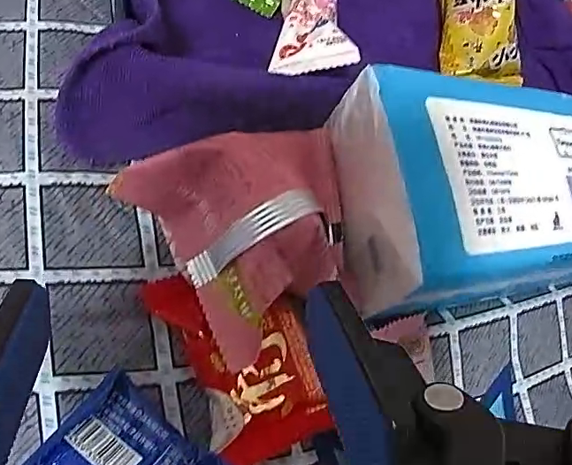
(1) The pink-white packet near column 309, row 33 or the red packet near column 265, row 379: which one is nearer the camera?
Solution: red packet
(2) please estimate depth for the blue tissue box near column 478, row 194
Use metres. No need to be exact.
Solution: 0.19
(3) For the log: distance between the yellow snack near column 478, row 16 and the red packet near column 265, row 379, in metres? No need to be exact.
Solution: 0.23
